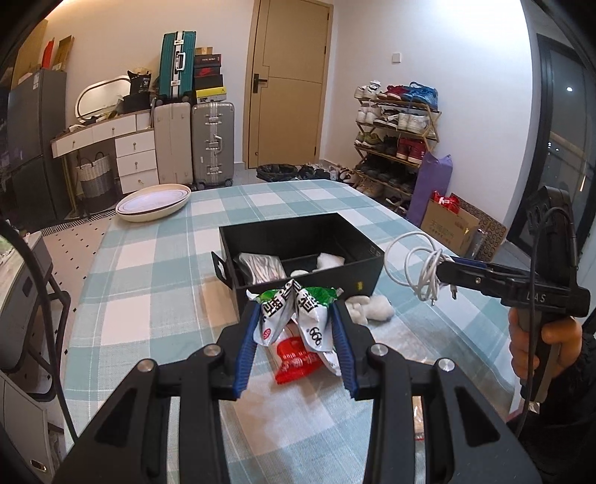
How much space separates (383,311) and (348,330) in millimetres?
190

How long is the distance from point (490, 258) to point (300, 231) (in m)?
1.44

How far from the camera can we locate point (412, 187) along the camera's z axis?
4.665 feet

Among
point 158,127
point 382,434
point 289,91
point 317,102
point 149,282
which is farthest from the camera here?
point 317,102

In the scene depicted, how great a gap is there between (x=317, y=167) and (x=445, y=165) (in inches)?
54.13

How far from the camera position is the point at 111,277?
0.890ft

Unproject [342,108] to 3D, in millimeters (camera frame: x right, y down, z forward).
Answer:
(494, -1510, 2122)

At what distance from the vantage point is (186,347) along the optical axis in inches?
8.23

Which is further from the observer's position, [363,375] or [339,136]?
[339,136]

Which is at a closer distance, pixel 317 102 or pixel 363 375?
pixel 363 375

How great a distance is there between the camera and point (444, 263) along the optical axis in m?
0.17

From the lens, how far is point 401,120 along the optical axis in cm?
126.4

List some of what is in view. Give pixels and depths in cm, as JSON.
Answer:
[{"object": "checked worktop", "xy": [148, 282], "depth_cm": 28.0}, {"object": "open black box", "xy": [298, 242], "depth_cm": 34.1}, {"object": "green-and-white snack packet", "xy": [314, 316], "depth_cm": 11.0}]

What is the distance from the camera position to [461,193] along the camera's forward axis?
1.25m

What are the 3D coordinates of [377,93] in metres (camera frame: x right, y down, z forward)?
(0.620, -1.186, 1.392)

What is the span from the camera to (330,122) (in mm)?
2356

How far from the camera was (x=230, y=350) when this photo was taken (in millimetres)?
79

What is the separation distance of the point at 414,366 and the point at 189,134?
6.267 ft
